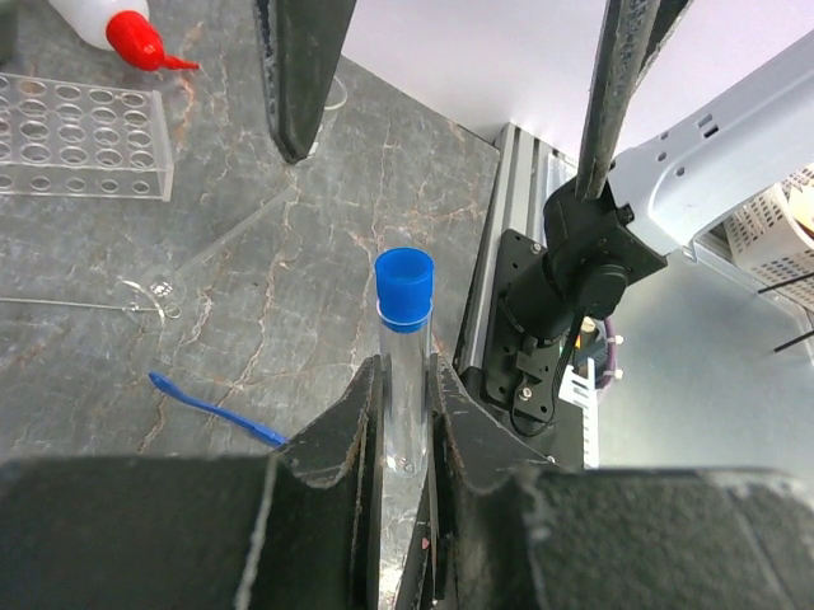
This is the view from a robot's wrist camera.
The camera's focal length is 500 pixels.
(1) When the blue cap seen at (x=405, y=282) and the red-capped squeeze bottle seen at (x=125, y=32) are slid together sideways, which edge of the red-capped squeeze bottle seen at (x=125, y=32) makes contact, right or left?
Solution: right
(2) Which vertical edge of the picture, right or left, is furthest from the red-capped squeeze bottle seen at (x=125, y=32)?
Solution: right
(3) In standard image coordinates, where y grows downward, which of the blue cap seen at (x=405, y=282) or the red-capped squeeze bottle seen at (x=125, y=32) has the larger y value?
Solution: the blue cap
